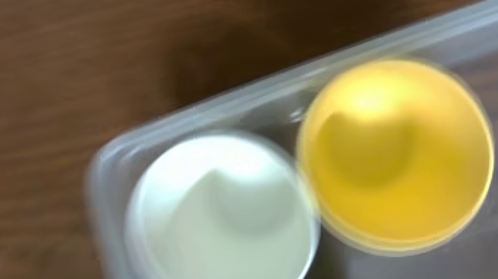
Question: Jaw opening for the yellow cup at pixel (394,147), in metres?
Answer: 0.072 metres.

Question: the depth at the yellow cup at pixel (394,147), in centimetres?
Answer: 20.9 centimetres.

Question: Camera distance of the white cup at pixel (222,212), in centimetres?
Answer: 19.7 centimetres.

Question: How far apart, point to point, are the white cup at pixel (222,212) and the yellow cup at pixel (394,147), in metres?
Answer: 0.080 metres.

